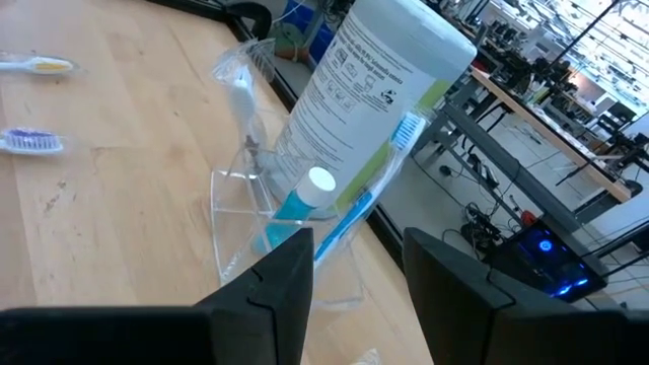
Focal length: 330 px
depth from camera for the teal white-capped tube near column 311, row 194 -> Looking through the camera, the teal white-capped tube near column 311, row 194 is about 23.0 cm away.
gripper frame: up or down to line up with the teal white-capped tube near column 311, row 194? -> In the end effector's frame, pointing straight at the teal white-capped tube near column 311, row 194 requires the gripper to move down.
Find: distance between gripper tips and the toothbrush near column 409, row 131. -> Measured from the fingertips, the toothbrush near column 409, row 131 is 13.7 cm away.
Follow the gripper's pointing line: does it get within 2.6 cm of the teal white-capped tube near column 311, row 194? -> No
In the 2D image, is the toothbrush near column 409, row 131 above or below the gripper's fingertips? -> The toothbrush near column 409, row 131 appears above the gripper's fingertips in the 2D image.
